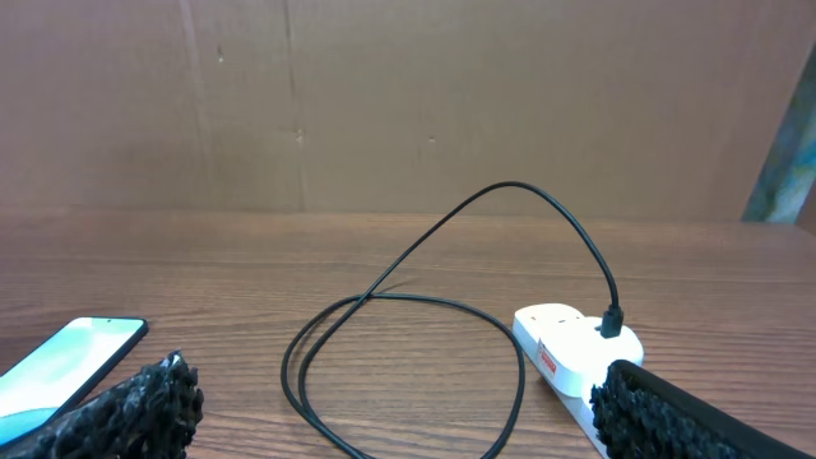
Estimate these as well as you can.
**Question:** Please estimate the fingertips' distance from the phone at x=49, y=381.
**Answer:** 36.6 centimetres

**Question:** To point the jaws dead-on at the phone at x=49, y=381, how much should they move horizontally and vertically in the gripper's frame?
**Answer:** 27.8 centimetres to the left, 17.1 centimetres down

